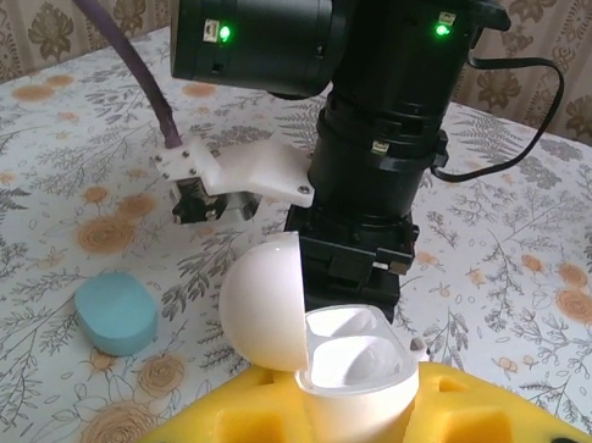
1. Could you tell me the width of the teal pebble-shaped case seen at 116,313, in cm?
~6.0cm.
2. Depth to the round lid, please. [cm]
~7.1cm.
3. I want to know how far the white charging case seen at 350,431 is from the camera. [cm]
~7.1cm.
